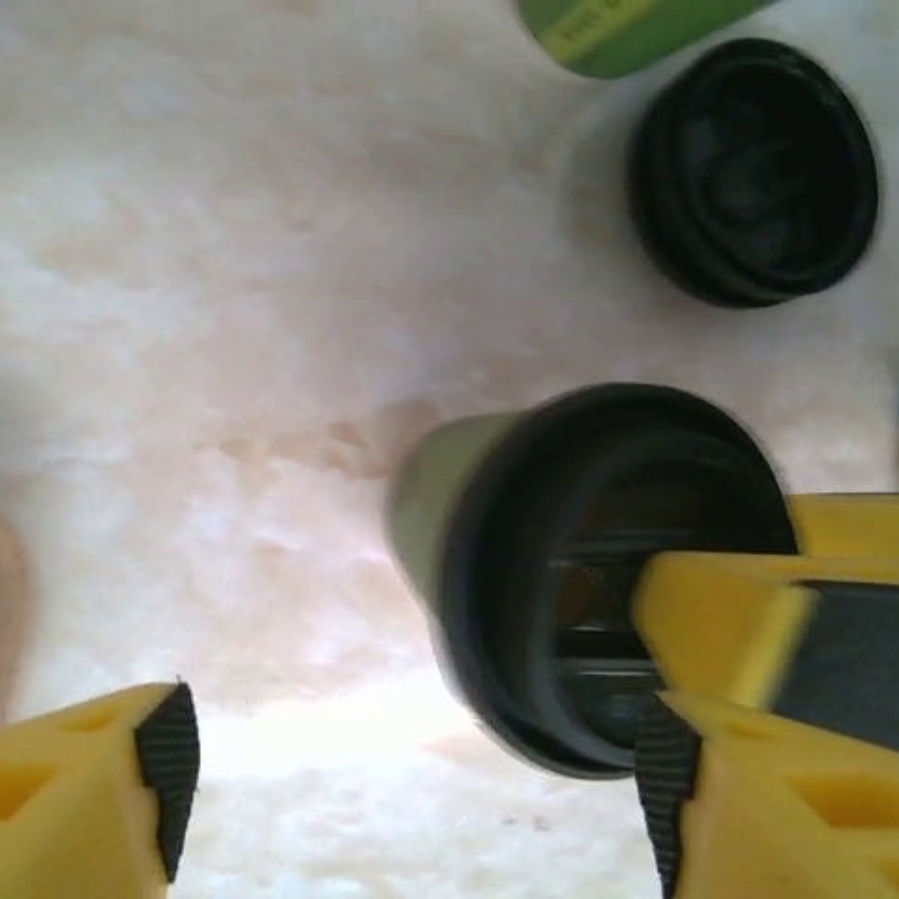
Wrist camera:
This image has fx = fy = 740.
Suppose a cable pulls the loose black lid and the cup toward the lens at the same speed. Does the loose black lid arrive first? no
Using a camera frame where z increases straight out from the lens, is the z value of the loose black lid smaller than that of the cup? no
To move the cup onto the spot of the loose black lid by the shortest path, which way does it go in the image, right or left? right
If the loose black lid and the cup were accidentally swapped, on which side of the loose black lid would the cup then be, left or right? right
